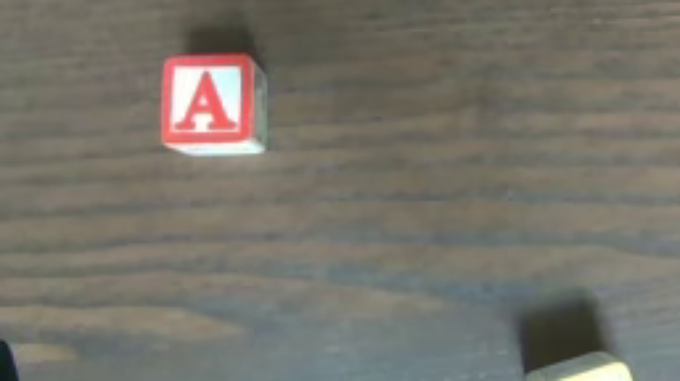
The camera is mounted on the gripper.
Which direction must the red-lettered cube seen at 215,115 be moved, horizontally, to be centred in the photograph?
Right

is the red-lettered cube seen at 215,115 more than 80 millimetres across
No

